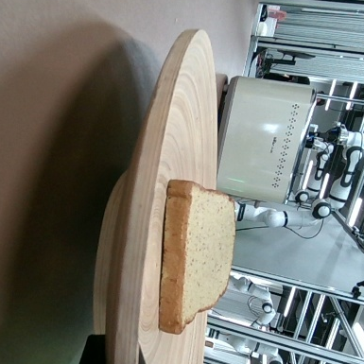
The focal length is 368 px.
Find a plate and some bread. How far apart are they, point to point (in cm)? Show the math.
Plate: at (154, 271), depth ≈ 18.1 cm
Bread: at (196, 256), depth ≈ 19.6 cm
Gap across the image ≈ 2.4 cm
Depth gap = 19.6 - 18.1 = 1.5 cm
Straight-line distance = √(gap across the image² + depth gap²) = √(2.4² + 1.5²) = 2.8 cm
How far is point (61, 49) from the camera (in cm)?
13.7
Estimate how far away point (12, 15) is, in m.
0.107
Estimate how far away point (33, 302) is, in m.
0.160
